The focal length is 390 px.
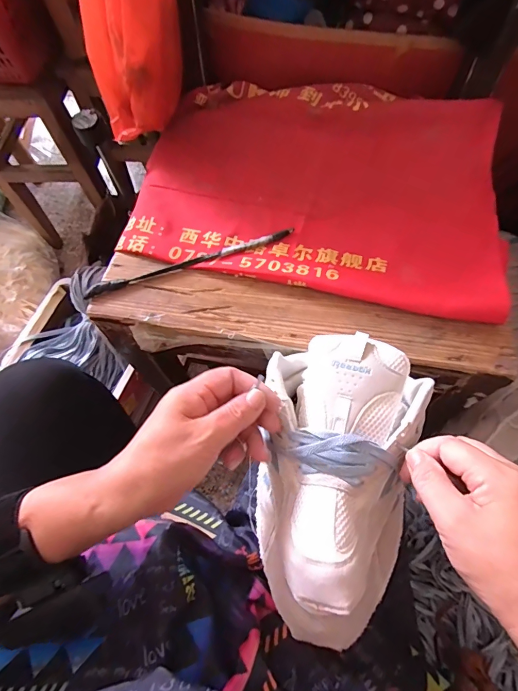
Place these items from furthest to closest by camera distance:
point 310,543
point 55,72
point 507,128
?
point 55,72 → point 507,128 → point 310,543

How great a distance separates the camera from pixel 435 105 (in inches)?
18.13

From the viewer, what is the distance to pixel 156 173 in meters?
0.484

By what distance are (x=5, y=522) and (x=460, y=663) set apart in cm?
69.2

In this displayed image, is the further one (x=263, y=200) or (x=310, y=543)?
(x=263, y=200)

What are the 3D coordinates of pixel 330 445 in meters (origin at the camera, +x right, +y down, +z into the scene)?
(0.054, 0.076, 0.294)

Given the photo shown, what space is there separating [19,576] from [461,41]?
0.659 m

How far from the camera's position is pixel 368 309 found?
392 mm

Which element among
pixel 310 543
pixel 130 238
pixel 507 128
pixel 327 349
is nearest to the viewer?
pixel 310 543

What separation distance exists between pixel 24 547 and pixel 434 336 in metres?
0.370

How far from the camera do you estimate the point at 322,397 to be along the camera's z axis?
1.038 feet

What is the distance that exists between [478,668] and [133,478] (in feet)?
2.155

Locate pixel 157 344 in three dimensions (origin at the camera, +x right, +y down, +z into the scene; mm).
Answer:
(-108, -2, 416)

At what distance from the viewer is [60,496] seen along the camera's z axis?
0.258 metres

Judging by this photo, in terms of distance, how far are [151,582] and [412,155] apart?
51.5cm

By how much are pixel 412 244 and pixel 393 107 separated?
0.613ft

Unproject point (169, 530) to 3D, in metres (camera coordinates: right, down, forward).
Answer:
(-0.076, 0.157, 0.331)

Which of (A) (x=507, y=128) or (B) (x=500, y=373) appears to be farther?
(A) (x=507, y=128)

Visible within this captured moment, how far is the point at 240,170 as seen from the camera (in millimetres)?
478

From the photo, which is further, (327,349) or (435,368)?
(435,368)

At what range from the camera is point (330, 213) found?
445 mm

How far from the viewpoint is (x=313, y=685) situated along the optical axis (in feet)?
0.965

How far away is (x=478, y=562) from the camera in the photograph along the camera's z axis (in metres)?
0.228
